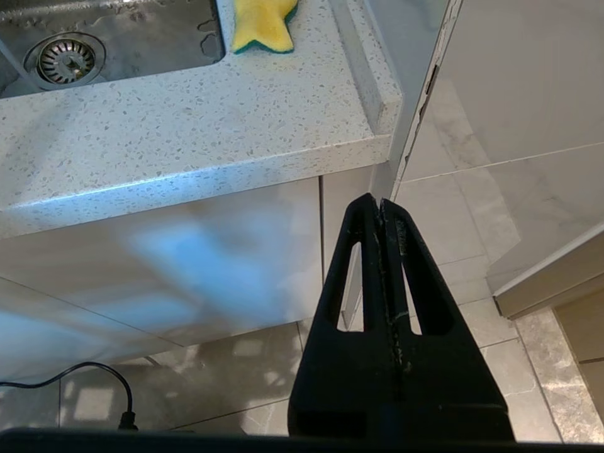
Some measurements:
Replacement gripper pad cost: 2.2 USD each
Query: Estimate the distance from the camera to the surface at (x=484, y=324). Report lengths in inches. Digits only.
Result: 38.6
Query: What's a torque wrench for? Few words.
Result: Tightening fasteners to a set torque
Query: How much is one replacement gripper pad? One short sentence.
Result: One replacement gripper pad costs 2.2 USD.
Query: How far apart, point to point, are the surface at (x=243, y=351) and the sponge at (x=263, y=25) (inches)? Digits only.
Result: 33.0
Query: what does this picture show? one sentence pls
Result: It shows a black gripper in front of a kitchen counter, looking down at the counter, cabinet fronts and tiled floor.
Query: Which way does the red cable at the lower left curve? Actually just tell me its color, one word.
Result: Black
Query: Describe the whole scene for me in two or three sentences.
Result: A black two-finger gripper points toward a speckled light countertop with a metal sink and a yellow and green sponge on it. Below the counter are pale glossy cabinet fronts with a bluish reflection, and the floor is tiled. A black cable lies at the lower left.
